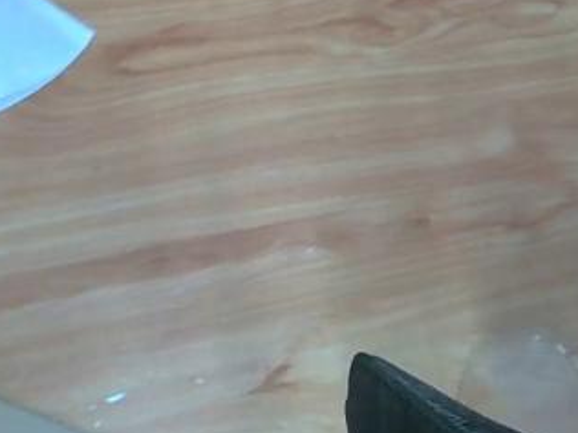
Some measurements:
the surface at x=32, y=35 camera depth: 0.339 metres
the surface at x=42, y=11 compared to the surface at x=562, y=430, nearer: the surface at x=42, y=11
the surface at x=233, y=287 range from camera: 0.360 metres
distance the surface at x=85, y=112 to the surface at x=42, y=11: 0.048 metres
the surface at x=236, y=121 observed depth: 0.377 metres
Euclidean the surface at x=562, y=430–the surface at x=233, y=287: 0.188 metres
the surface at x=32, y=35 distance from the surface at x=101, y=198: 0.078 metres
